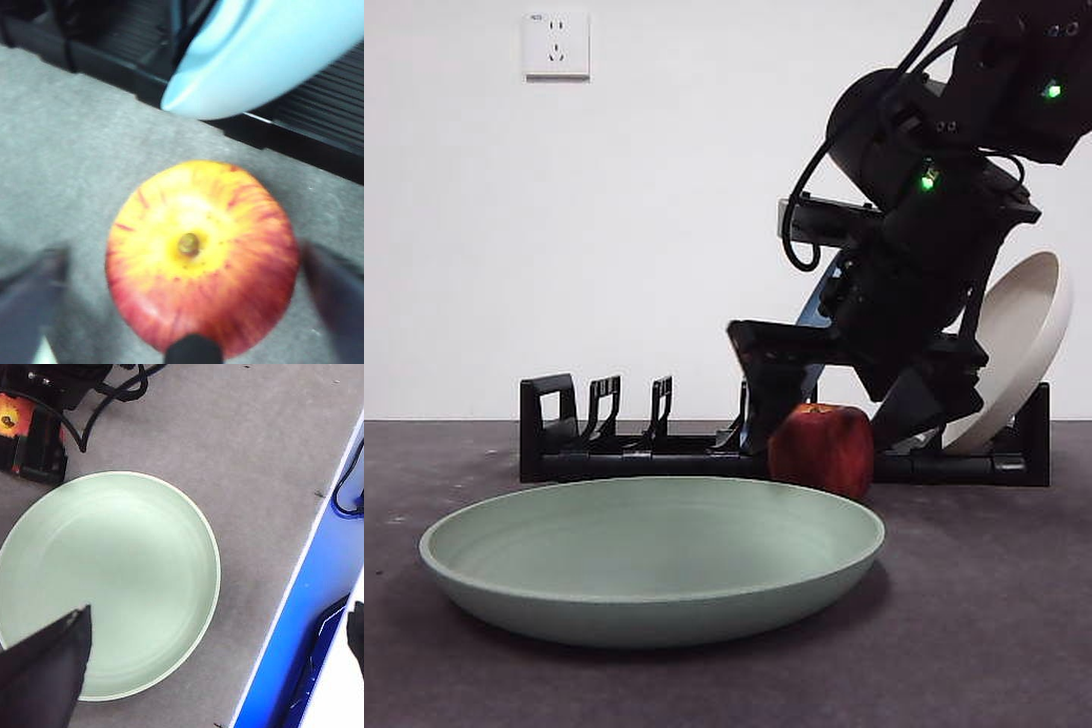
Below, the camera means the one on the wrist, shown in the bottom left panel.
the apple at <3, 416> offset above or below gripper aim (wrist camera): 1 cm up
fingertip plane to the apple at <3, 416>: 32 cm
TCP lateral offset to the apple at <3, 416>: 20 cm left
